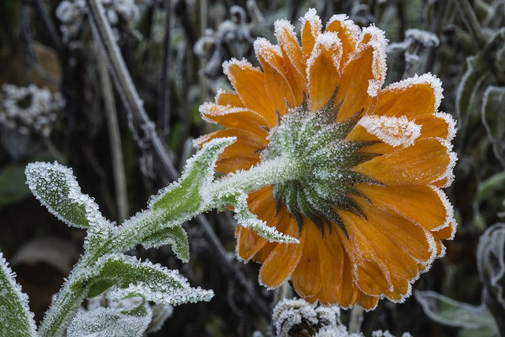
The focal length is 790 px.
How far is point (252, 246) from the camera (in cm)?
16.7
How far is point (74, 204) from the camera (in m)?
0.145
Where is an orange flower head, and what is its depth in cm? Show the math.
Pixel: (338, 163)
Edge pixels: (286, 21), (390, 299)
Span in the image = sqrt((390 - 286)^2 + (299 - 21)^2) = 297 px
Actual span: about 6.1 cm
Depth = focal length * actual span / span in the image = 790 * 6.1 / 297 = 16.2 cm
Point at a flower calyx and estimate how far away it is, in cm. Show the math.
Pixel: (318, 164)
Edge pixels: (305, 97), (330, 232)
Span in the image = sqrt((330 - 305)^2 + (232 - 97)^2) = 137 px
Actual span: about 2.8 cm
Depth = focal length * actual span / span in the image = 790 * 2.8 / 137 = 16.1 cm
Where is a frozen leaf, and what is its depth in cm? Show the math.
Pixel: (138, 282)
Edge pixels: (77, 276), (212, 293)
Span in the image = sqrt((212 - 77)^2 + (293 - 276)^2) = 136 px
Actual span: about 2.5 cm
Depth = focal length * actual span / span in the image = 790 * 2.5 / 136 = 14.5 cm
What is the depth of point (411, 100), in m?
0.155
